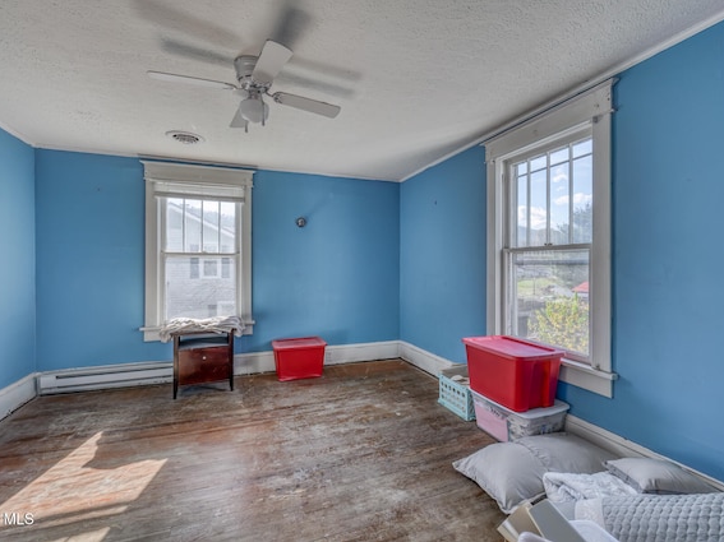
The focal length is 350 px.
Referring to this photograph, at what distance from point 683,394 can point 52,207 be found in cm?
521

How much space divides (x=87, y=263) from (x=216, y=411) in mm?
2076

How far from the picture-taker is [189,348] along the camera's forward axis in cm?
339

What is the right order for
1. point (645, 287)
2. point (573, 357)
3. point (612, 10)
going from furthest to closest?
1. point (573, 357)
2. point (645, 287)
3. point (612, 10)

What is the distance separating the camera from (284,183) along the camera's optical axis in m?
4.28

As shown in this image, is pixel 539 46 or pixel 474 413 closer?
pixel 539 46

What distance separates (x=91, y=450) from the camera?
246 centimetres

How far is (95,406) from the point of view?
3.24 metres

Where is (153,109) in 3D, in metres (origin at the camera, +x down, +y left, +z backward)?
(-1.21, 1.55, -2.67)

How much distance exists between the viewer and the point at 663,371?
6.00ft

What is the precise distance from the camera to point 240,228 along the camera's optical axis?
4.13 m

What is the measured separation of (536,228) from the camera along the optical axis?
2.70 metres

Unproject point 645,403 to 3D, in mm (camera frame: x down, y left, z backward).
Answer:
(753, -1608, -1910)

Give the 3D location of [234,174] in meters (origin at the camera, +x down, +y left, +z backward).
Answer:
(-1.11, 1.45, -4.04)

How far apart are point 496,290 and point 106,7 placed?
3022 millimetres

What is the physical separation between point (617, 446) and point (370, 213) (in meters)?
3.48

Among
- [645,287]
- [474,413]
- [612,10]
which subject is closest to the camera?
[612,10]

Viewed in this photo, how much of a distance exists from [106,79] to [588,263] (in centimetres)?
332

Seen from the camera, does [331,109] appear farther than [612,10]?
Yes

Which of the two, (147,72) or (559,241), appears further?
(559,241)

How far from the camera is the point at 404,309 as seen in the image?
467 centimetres

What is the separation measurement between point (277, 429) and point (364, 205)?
289cm

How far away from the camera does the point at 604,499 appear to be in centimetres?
123
